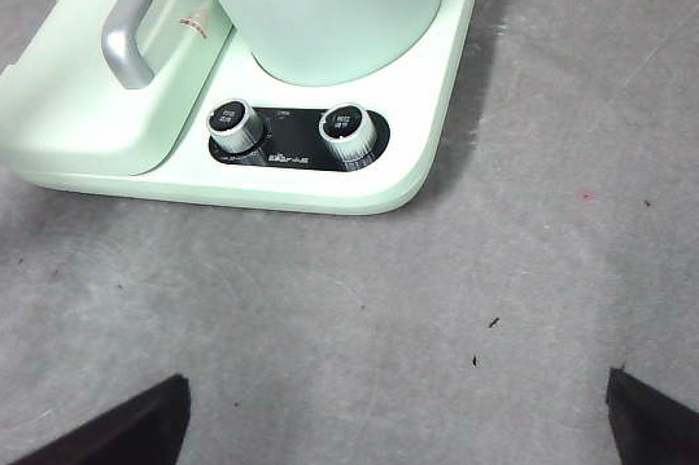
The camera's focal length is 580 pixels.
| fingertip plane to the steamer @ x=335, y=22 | 0.29 meters |
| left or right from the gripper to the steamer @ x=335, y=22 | Left |
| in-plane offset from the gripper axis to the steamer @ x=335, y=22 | Left by 0.04 meters and up by 0.07 meters |
